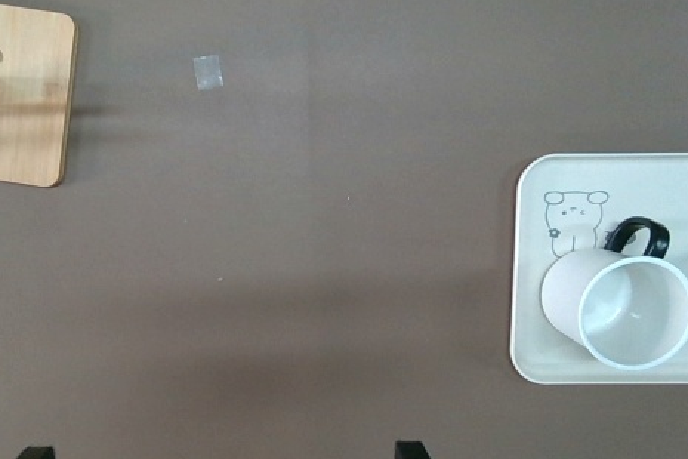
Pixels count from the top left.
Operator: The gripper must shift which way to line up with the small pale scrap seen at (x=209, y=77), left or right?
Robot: I'd say left.
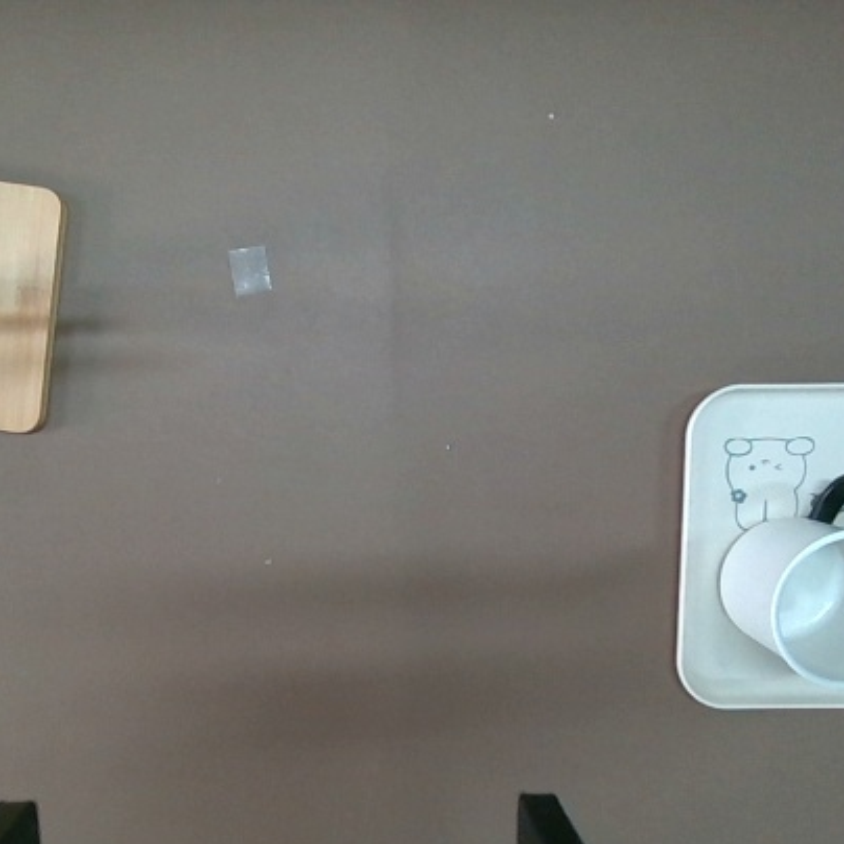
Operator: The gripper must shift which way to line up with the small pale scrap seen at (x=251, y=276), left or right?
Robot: I'd say left.
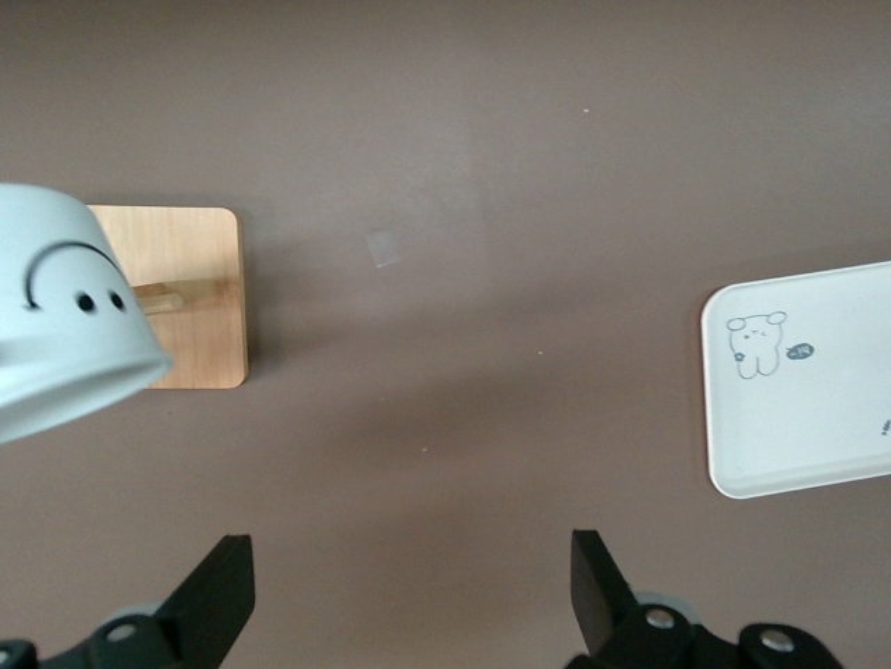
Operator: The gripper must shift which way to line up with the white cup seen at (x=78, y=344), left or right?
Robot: I'd say left.
